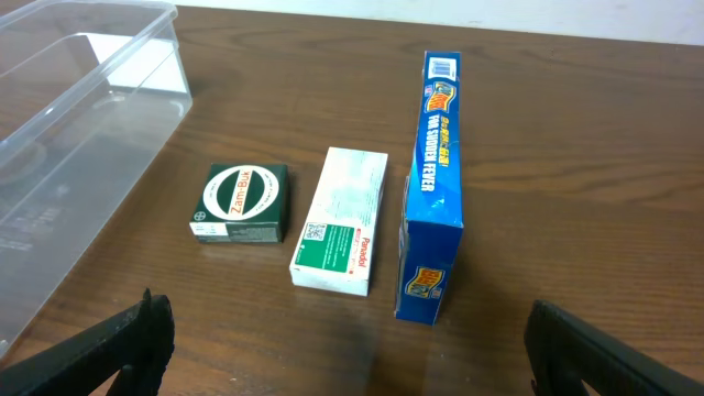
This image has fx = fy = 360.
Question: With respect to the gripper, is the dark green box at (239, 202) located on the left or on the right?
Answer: left

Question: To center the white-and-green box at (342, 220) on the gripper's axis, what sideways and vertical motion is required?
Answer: 0.2 in to the left, then 1.9 in down

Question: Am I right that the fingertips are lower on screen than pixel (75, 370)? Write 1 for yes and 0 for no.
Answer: 0

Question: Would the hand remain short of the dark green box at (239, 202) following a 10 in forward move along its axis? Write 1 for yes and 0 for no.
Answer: 0

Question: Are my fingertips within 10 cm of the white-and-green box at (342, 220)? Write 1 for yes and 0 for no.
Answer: 0

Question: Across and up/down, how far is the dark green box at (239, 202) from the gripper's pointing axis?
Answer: 3.2 in to the left, then 1.6 in down

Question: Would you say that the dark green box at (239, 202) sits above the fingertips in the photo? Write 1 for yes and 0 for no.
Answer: 1

